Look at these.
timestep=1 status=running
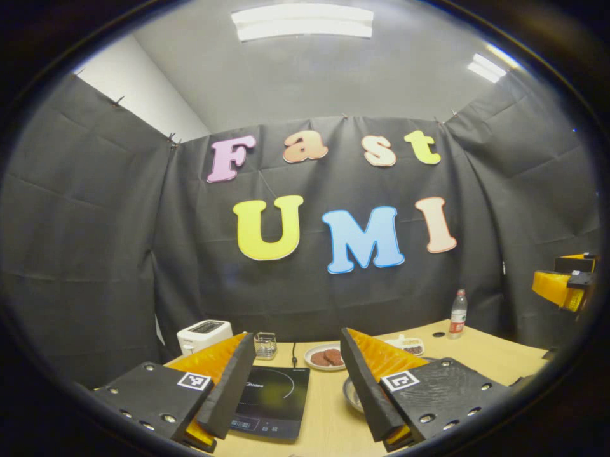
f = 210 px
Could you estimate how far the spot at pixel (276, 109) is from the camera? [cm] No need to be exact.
205
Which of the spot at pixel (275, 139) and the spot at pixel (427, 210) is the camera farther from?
spot at pixel (275, 139)
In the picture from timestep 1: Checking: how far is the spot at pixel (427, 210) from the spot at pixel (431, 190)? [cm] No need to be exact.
15
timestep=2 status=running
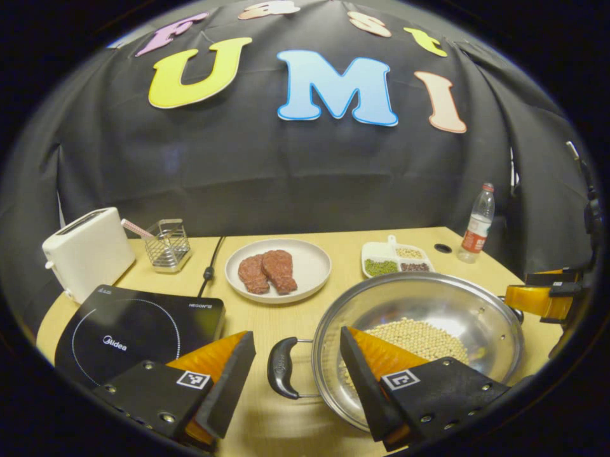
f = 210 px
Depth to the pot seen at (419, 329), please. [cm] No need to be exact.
22
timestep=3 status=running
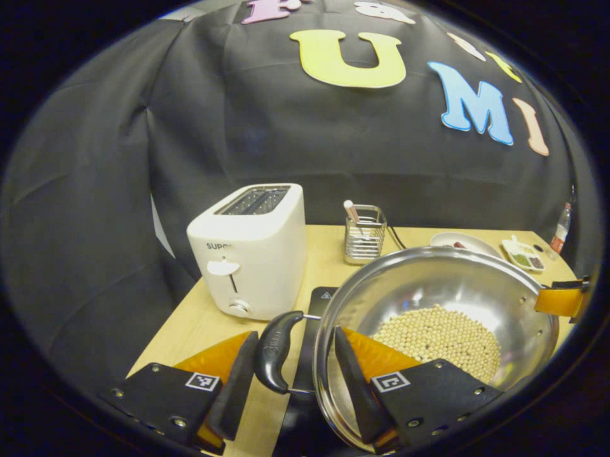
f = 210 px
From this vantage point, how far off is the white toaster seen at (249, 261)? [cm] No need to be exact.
21
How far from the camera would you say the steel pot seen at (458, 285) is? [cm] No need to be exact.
19
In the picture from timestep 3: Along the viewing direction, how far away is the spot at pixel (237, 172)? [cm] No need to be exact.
55
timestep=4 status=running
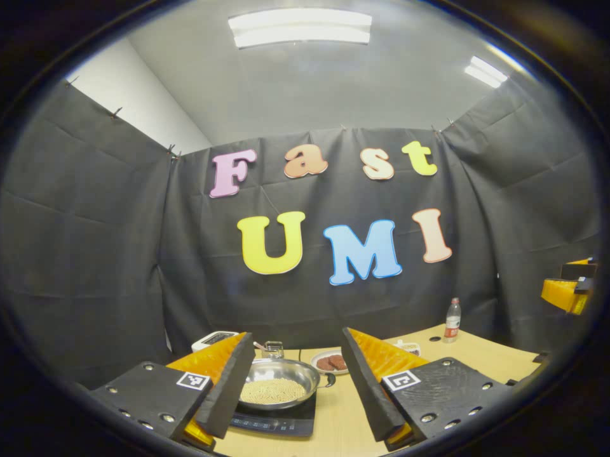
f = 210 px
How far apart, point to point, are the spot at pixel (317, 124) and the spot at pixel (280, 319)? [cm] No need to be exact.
241
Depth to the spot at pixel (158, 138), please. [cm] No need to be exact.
134
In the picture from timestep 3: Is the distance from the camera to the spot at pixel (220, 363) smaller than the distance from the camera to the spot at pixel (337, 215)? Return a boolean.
true
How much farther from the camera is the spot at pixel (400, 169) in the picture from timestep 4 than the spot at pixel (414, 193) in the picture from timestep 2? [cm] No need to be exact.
47
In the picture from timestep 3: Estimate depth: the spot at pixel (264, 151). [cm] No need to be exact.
52
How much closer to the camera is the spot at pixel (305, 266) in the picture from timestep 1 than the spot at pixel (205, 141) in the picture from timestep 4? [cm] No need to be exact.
130
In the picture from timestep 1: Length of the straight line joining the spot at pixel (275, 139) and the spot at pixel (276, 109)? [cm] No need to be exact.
140
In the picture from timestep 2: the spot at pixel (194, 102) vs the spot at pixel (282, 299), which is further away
spot at pixel (194, 102)
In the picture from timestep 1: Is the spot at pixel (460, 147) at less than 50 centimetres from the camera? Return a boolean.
false
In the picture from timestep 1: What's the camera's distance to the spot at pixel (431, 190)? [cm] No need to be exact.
94
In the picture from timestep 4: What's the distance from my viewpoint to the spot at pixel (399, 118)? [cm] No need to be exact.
206
